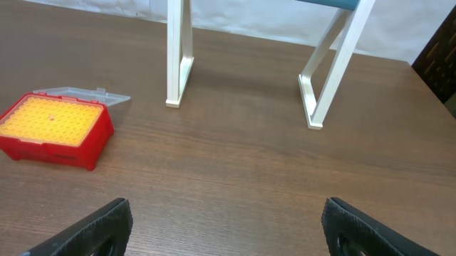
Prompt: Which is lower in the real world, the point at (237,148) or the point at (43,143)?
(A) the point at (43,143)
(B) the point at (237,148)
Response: (B) the point at (237,148)

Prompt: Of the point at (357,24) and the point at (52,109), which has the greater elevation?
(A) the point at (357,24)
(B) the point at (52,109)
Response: (A) the point at (357,24)

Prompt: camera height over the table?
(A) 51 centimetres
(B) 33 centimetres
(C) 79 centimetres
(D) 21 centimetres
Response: (B) 33 centimetres

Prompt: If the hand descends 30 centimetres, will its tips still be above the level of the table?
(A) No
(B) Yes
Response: (A) No

